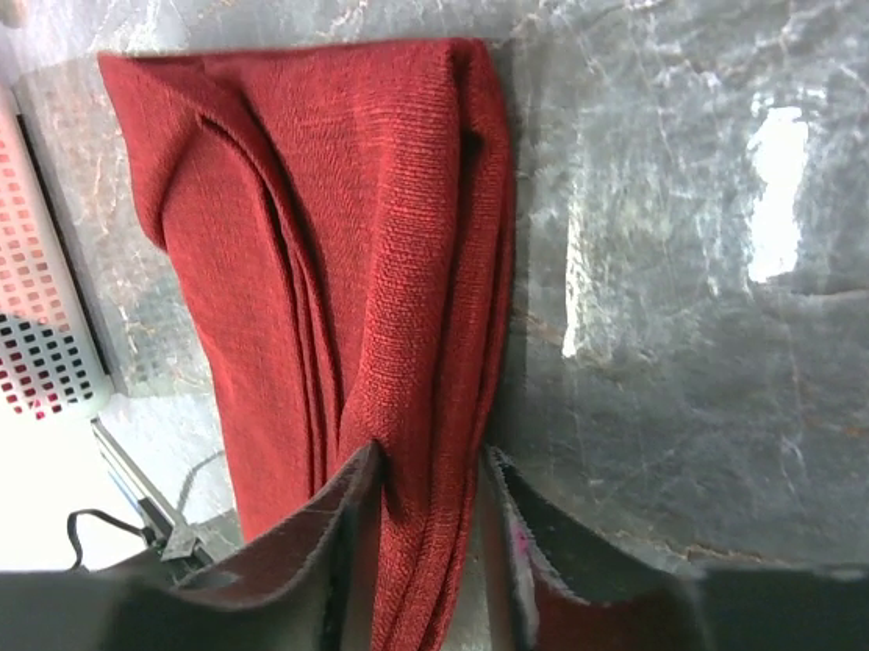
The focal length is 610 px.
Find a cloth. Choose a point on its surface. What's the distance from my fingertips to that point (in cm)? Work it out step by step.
Where the fingertips would meet: pixel (429, 461), depth ≈ 14.9 cm
Cloth: pixel (324, 191), depth ≈ 15.8 cm
Ahead = object depth − fingertip depth = 15.8 − 14.9 = 0.9 cm
Right of the fingertips ≈ -2.7 cm
Down from the fingertips ≈ -6.9 cm
Distance = √(ahead² + right² + down²) = √(0.9² + (-2.7)² + (-6.9)²) = 7.5 cm
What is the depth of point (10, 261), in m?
0.47
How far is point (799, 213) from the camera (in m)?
0.09
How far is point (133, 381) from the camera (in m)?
0.48
